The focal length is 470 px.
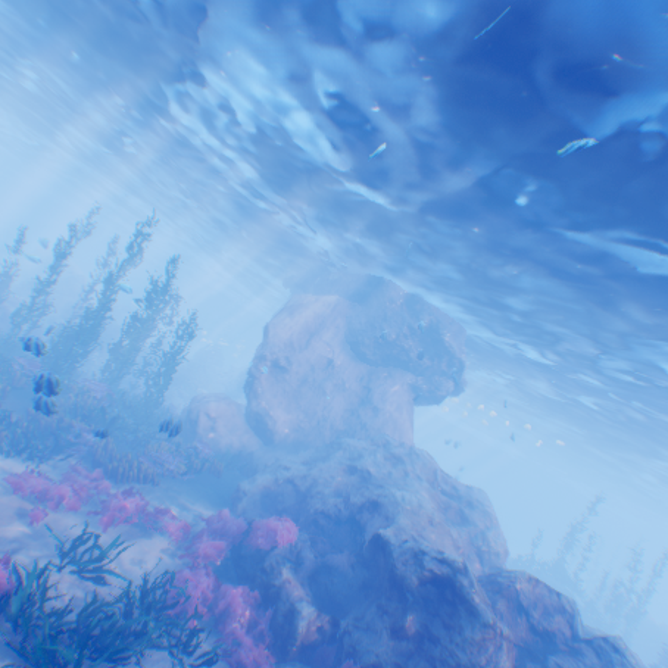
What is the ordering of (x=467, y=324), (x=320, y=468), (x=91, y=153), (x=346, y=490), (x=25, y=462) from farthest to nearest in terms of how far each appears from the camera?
(x=91, y=153), (x=467, y=324), (x=320, y=468), (x=346, y=490), (x=25, y=462)

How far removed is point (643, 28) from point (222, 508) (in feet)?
45.6

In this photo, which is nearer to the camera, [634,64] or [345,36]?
[634,64]

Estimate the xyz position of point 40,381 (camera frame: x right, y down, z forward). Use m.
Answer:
(-6.63, 1.11, 10.74)

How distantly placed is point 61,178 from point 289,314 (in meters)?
44.2

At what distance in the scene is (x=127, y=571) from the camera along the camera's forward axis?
410 inches

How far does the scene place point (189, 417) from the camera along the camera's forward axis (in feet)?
68.5

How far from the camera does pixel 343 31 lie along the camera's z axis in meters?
10.6

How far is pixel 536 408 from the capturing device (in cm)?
3623

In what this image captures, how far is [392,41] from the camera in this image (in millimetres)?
10094

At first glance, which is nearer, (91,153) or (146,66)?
(146,66)

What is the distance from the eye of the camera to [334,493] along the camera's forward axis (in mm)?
15858

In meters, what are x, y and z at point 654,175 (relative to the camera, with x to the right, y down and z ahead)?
(6.53, -3.20, 9.61)

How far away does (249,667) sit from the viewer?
29.4ft

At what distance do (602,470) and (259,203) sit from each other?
4391 cm

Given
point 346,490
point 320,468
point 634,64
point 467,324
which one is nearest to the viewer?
point 634,64

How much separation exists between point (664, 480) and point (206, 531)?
1520 inches

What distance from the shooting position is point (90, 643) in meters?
7.74

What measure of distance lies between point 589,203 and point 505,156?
2330mm

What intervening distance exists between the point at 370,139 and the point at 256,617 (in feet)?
42.0

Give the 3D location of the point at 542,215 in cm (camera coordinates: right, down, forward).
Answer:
(568, -319, 1286)

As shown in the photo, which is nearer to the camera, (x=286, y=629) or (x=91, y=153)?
(x=286, y=629)

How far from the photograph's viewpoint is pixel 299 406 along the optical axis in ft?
74.8
